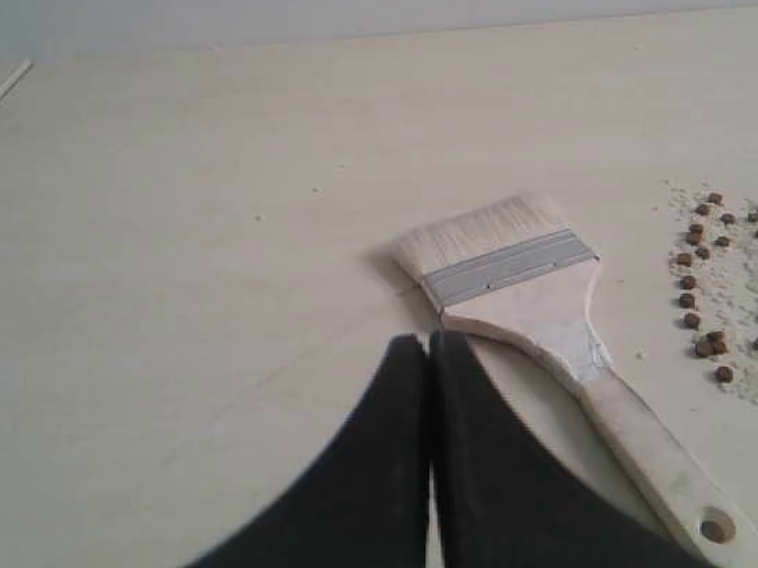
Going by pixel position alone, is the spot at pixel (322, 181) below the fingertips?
no
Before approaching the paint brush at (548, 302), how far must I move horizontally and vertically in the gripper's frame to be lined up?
right by 6.4 cm, down by 10.0 cm
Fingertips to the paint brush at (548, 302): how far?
24.1 cm
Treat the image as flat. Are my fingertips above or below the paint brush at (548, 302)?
below
